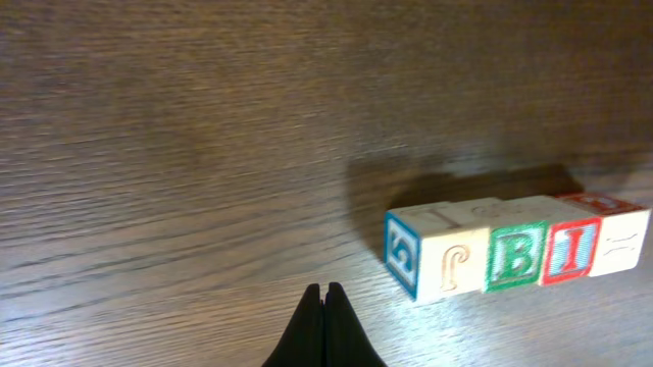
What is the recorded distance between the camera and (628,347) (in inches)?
9.14

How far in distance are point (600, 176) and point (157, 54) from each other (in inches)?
8.80

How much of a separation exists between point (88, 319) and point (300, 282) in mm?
83

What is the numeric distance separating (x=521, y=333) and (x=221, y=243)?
18.5 centimetres

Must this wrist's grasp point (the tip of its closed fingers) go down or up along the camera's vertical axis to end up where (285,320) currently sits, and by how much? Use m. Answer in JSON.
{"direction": "down", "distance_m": 0.028}

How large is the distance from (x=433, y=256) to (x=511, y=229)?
0.036 m

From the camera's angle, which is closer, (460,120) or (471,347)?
(460,120)

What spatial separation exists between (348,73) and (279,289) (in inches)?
3.76

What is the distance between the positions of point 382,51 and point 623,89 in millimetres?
137

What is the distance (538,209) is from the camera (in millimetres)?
152

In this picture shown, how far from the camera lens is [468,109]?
0.148 m

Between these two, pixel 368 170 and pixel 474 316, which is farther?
pixel 474 316

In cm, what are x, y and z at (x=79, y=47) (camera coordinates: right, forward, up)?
(-8.0, 10.5, 4.4)

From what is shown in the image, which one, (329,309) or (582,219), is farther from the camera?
(582,219)

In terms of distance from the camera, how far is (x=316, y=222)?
14.2 centimetres

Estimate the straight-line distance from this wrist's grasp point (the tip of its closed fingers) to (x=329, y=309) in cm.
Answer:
1.8

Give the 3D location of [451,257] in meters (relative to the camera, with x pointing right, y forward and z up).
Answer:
(0.047, 0.128, -0.028)

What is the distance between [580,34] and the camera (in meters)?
0.154

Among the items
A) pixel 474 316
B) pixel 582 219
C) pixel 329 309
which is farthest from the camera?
pixel 474 316

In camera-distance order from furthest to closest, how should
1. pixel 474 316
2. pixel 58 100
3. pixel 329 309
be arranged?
pixel 474 316 > pixel 58 100 > pixel 329 309

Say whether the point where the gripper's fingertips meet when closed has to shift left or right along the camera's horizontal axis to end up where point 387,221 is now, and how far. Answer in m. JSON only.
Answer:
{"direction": "right", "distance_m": 0.027}

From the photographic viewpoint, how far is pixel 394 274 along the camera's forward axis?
0.477 ft

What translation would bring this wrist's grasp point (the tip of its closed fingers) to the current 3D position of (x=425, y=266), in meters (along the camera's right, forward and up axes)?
(0.038, 0.030, 0.002)

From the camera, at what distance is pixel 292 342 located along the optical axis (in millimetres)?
64

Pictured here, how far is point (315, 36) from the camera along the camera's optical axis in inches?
4.84

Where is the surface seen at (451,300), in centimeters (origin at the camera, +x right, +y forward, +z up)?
(6.5, 17.5, -6.2)

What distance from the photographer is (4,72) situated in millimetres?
102
